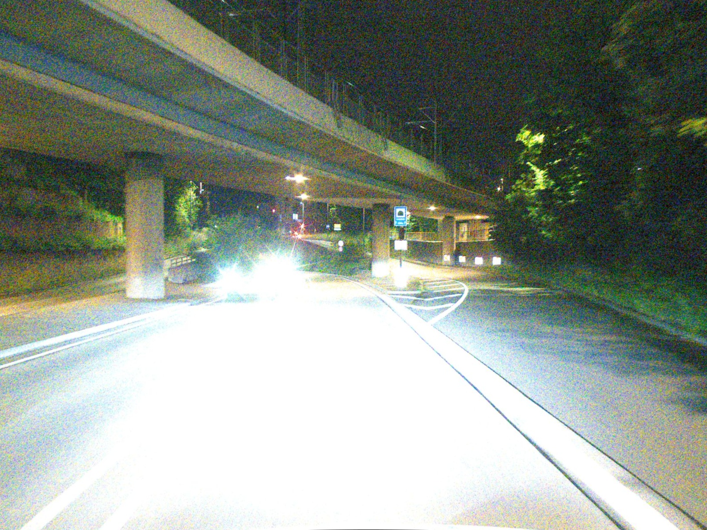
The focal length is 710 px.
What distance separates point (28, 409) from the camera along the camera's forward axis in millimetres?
7380

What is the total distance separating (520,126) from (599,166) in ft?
23.5

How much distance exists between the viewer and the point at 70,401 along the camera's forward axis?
778 centimetres

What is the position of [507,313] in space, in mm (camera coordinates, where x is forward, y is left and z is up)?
(19492, -4224, -1271)

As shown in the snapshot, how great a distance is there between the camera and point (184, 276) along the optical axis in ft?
127

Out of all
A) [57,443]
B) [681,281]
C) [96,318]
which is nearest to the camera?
[57,443]

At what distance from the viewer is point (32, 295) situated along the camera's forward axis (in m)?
29.5

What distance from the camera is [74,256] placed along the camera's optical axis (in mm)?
41249

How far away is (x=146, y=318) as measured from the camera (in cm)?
1941

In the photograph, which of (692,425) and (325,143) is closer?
(692,425)

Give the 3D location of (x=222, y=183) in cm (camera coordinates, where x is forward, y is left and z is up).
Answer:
(3849, 704, 418)

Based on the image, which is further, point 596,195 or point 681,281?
point 596,195

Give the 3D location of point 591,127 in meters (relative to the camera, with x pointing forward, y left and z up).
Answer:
(26.13, -8.75, 4.84)

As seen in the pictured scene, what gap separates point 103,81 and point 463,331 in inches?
402

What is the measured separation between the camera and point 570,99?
2735 cm

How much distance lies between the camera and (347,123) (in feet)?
98.6

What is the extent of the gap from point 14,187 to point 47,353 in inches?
1223

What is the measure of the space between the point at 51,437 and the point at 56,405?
1505 mm

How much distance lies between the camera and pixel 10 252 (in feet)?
110

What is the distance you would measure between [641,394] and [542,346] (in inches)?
174

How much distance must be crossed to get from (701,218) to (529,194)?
2489cm

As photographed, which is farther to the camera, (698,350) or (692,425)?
(698,350)

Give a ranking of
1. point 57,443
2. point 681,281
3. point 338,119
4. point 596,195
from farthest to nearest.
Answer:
1. point 338,119
2. point 596,195
3. point 681,281
4. point 57,443
